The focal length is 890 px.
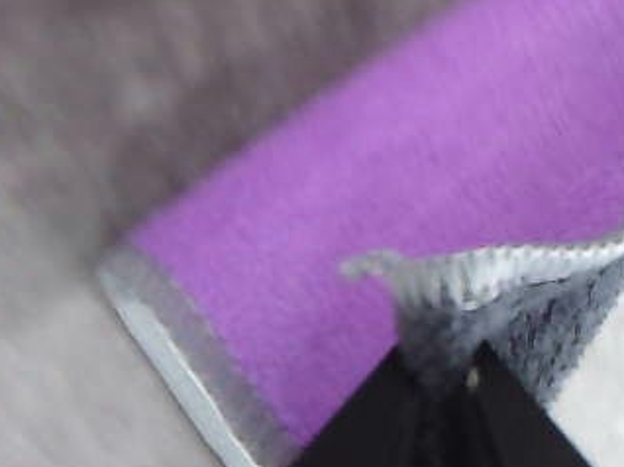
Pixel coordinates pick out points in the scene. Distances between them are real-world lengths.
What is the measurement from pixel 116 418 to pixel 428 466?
86 mm

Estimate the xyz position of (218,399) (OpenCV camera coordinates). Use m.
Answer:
(-0.015, 0.028, 0.158)

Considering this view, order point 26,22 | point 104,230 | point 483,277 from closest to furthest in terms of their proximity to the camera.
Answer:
1. point 483,277
2. point 26,22
3. point 104,230

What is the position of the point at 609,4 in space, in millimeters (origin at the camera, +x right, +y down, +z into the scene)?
(67, -51, 191)

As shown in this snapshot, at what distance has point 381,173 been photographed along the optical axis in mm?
167

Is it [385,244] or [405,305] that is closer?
[405,305]

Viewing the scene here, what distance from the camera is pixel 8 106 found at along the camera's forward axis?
146 millimetres

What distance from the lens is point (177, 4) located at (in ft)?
0.51

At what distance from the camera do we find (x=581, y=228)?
0.545 feet

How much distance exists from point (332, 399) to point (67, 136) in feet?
0.20

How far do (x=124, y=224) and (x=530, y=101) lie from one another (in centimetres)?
8.4

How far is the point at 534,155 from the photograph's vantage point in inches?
7.04

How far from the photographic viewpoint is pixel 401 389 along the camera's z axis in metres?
0.11

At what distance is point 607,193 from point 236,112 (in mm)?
74

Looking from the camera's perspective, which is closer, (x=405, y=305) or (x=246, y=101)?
(x=405, y=305)

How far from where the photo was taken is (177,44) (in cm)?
15.7

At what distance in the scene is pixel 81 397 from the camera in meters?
0.17

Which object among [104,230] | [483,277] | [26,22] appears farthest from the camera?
[104,230]

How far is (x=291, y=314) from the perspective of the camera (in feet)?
0.51

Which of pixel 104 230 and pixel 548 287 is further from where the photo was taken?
pixel 104 230

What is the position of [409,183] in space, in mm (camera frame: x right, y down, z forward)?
(18, -9, 169)
